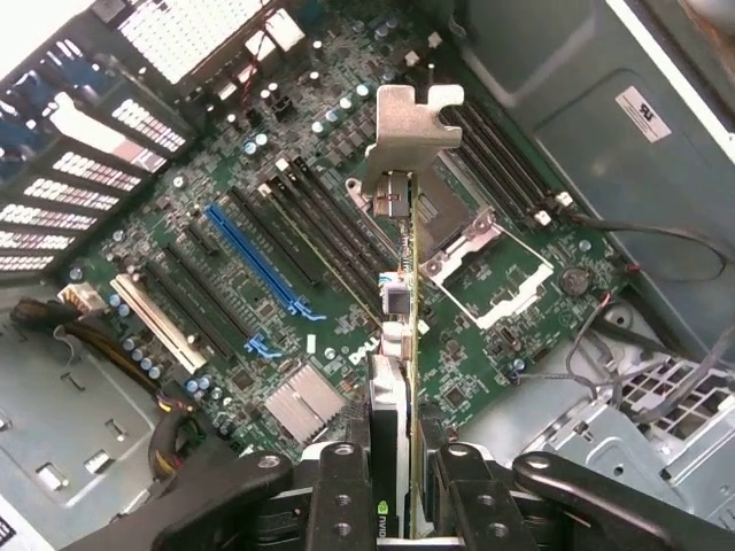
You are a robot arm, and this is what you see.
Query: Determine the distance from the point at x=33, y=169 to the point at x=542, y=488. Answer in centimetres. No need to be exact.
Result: Around 26 centimetres, point to point.
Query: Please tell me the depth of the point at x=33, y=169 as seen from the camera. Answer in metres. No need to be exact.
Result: Depth: 0.22 metres.
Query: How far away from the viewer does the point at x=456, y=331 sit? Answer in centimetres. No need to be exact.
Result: About 34 centimetres from the camera.
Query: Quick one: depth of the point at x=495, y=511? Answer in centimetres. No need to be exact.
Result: Depth: 8 centimetres.
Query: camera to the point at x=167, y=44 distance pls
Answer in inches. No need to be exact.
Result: Maybe 10 inches.
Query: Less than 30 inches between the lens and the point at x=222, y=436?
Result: Yes
